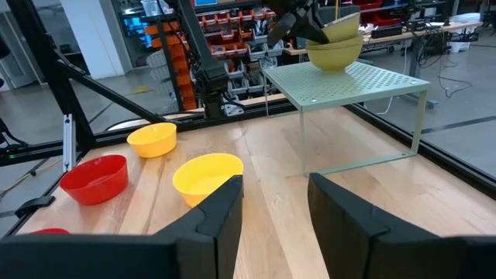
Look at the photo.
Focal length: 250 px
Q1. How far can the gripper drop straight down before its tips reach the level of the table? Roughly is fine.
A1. 8 inches.

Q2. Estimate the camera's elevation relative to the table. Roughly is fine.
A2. 11 inches.

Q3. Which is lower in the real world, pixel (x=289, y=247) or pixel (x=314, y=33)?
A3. Pixel (x=289, y=247).

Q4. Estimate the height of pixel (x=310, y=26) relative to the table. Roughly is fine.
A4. 9 inches.

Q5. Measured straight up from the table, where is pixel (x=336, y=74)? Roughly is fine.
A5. 5 inches.

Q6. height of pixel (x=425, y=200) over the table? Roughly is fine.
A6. 0 inches.

